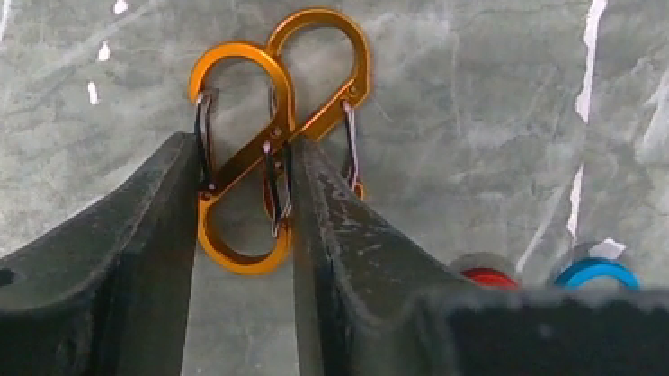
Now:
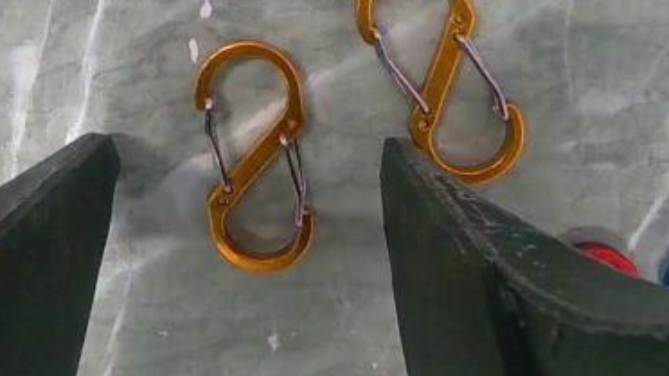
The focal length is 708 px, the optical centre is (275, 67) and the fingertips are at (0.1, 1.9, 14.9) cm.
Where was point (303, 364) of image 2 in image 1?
out of view
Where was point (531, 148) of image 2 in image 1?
[424, 180]
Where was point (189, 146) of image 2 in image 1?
[90, 188]
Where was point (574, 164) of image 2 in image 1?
[464, 194]
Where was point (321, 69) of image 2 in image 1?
[219, 109]
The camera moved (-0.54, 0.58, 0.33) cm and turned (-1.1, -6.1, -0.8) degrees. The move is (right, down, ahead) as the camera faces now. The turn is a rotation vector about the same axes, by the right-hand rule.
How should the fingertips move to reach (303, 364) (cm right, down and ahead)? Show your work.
In image 1: out of view, so can't triangulate
Depth by eye ≈ 16.5 cm
Right of the camera = (x − centre x) × depth / focal length = (303 − 275) × 16.5 / 708 = 0.7 cm
Down from the camera = (y − centre y) × depth / focal length = (364 − 67) × 16.5 / 708 = 6.9 cm
Offset = (right, down, depth) − fingertips = (0.7, 6.9, 16.5) − (0.1, 1.9, 14.9) = (0.6, 5.0, 1.6) cm
Between the fingers? no
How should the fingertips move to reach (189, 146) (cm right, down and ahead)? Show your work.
In image 1: (90, 188)
Lens distortion: small
Without the rotation = (90, 188) rotated by (1.1, 6.1, 0.8) degrees = (168, 170)
Disparity in y = 170 − 146 = 24 px
Pixels from centre = 170 − 67 = 103 px
Depth = (focal length × move down − pixels from centre × move ahead) / disparity = (708 × 0.58 − 103 × 0.33) / 24 = (410.64 − 33.99) / 24 = 376.65 / 24 = 15.7 cm
Right of the camera = (x − centre x) × depth / focal length = (189 − 275) × 15.7 / 708 = -1.9 cm
Down from the camera = (y − centre y) × depth / focal length = (146 − 67) × 15.7 / 708 = 1.8 cm
Offset = (right, down, depth) − fingertips = (-1.9, 1.8, 15.7) − (0.1, 1.9, 14.9) = (-2.0, -0.1, 0.8) cm
Between the fingers? maybe
